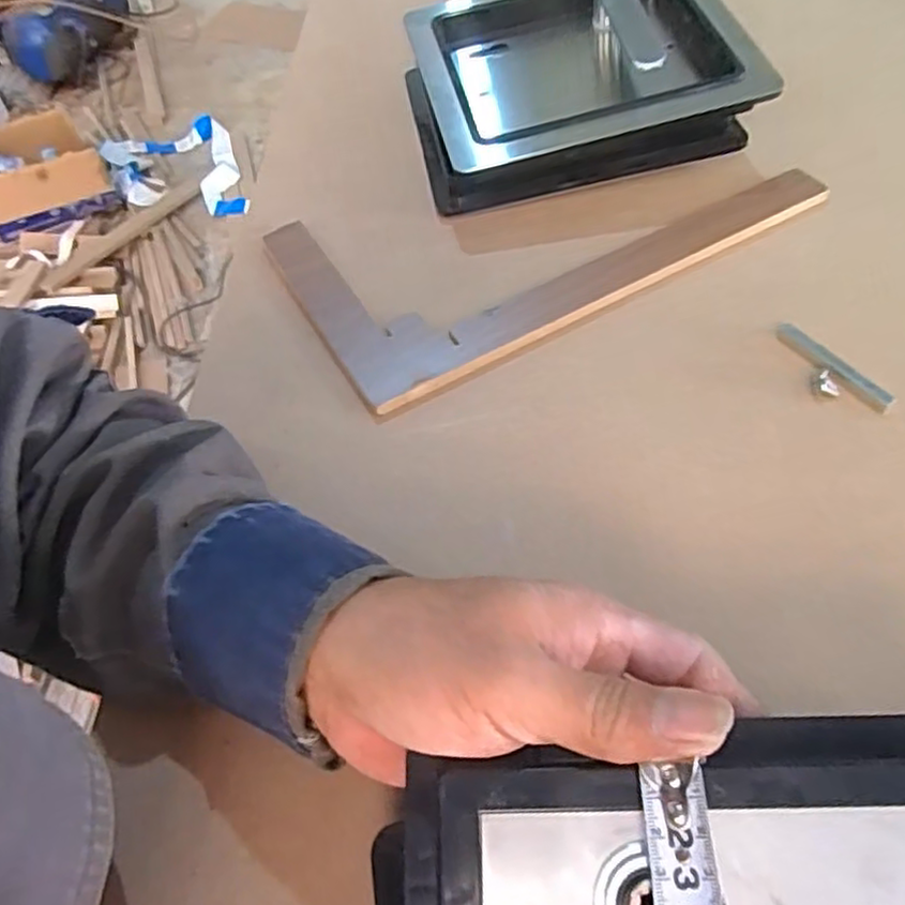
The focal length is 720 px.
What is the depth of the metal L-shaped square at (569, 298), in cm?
47.9
